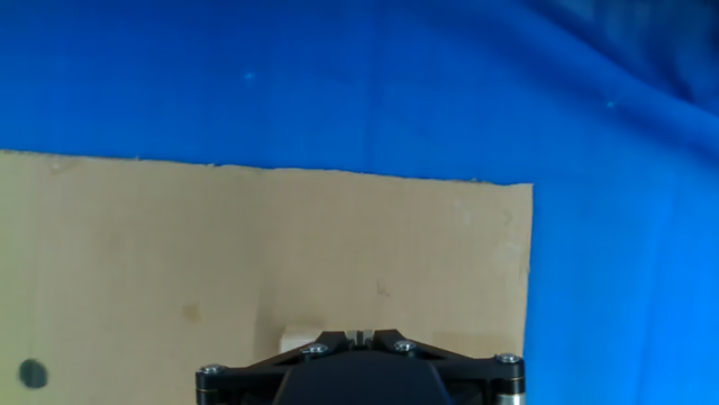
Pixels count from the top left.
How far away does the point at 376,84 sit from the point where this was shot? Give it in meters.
From the viewpoint of this photo, the point at 376,84 is 0.370 m away.

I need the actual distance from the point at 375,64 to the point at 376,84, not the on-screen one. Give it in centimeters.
The distance of the point at 375,64 from the point at 376,84 is about 1.5 cm.

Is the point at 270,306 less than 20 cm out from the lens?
no

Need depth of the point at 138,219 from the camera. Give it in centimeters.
The range from the camera to the point at 138,219 is 36.8 cm.

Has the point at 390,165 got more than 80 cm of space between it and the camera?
no

